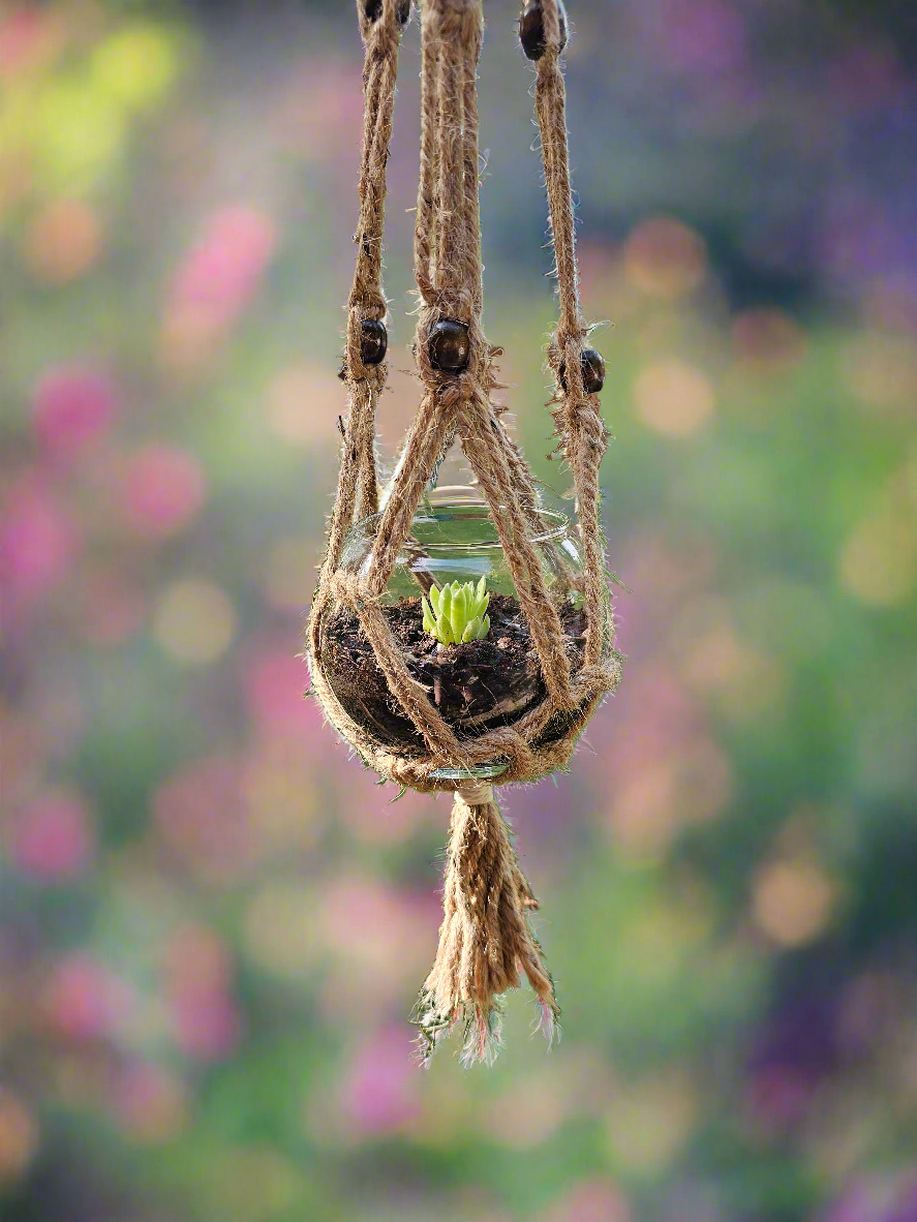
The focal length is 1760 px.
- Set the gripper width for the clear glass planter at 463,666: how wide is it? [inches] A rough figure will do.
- Approximately 3 inches
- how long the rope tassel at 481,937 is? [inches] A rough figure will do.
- Approximately 3 inches
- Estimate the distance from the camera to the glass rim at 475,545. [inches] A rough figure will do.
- Approximately 19 inches
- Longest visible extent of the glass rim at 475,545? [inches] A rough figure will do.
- Approximately 2 inches
